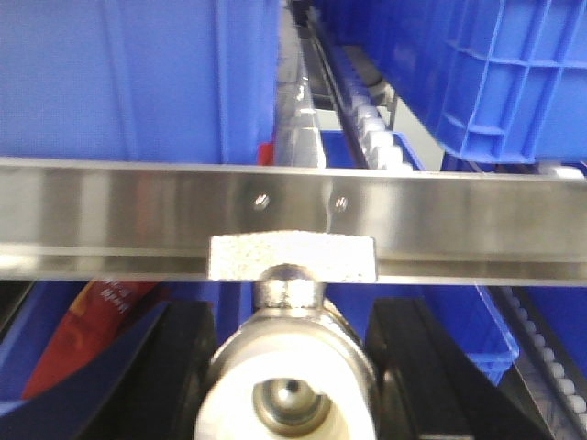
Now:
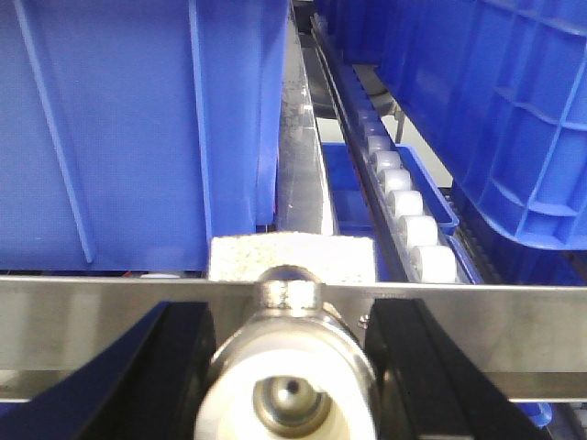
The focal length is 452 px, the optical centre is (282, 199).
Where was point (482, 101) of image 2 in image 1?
[439, 54]
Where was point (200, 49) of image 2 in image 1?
out of view
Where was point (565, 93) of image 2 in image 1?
[490, 35]
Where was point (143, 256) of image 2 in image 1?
[173, 159]
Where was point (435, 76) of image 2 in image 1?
[407, 43]
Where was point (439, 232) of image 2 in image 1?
[404, 158]
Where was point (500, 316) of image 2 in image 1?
[439, 197]
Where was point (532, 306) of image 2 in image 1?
[462, 189]
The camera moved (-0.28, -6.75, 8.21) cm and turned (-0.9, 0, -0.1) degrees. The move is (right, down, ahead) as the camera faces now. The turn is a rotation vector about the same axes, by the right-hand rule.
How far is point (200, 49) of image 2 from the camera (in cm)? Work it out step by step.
In image 1: out of view, so can't triangulate
Depth: about 19.1 cm
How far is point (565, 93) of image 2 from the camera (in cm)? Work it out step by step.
In image 1: (490, 35)
Lens distortion: small
Corrected for the turn = (490, 35) rotated by (0.9, 0, 0.1) degrees = (492, 27)
Parallax in x = 492 - 565 = -73 px
Pixels from centre = 492 - 282 = 210 px
Depth = (focal length * move right - pixels from centre * move ahead) / parallax = (452 * (-0.28) - 210 * 8.21) / (-73) = (-126.56 - 1724.1) / (-73) = -1850.66 / (-73) = 25.4 cm
